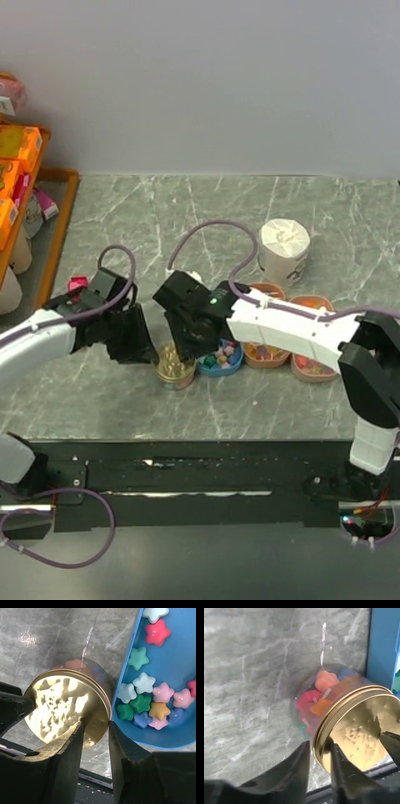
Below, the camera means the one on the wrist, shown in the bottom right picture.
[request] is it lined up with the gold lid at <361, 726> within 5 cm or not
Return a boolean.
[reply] True
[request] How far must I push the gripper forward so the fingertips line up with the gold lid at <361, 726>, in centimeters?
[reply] Roughly 1.5 cm
